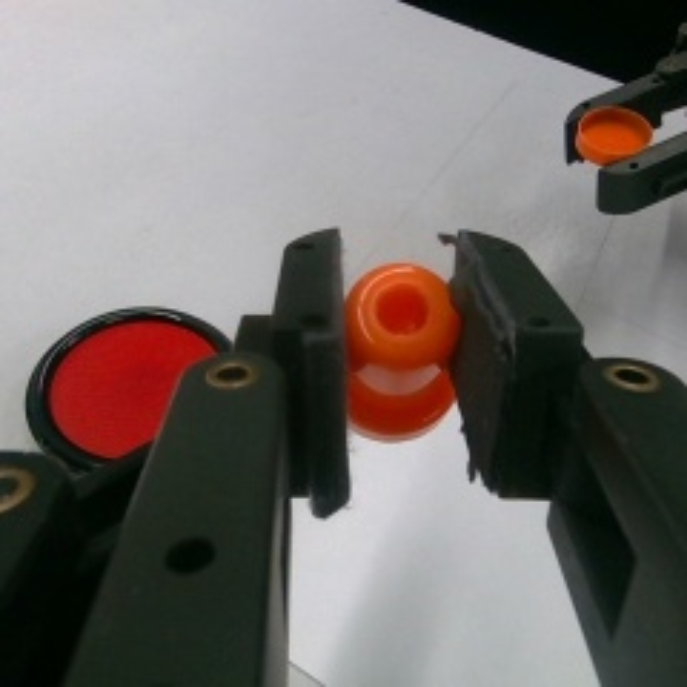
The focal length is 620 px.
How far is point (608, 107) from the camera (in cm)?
23.6
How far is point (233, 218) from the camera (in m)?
0.280
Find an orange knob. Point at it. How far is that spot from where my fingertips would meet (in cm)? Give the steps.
Where the fingertips would meet: pixel (382, 316), depth ≈ 10.8 cm
Orange knob: pixel (402, 322), depth ≈ 10.7 cm
Ahead = object depth - fingertip depth = 10.7 - 10.8 = -0.1 cm
Right of the fingertips ≈ 0.3 cm
Down from the fingertips ≈ 0.1 cm
Total distance = √(ahead² + right² + down²) = √((-0.1)² + 0.3² + 0.1²) = 0.3 cm
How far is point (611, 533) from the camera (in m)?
0.073
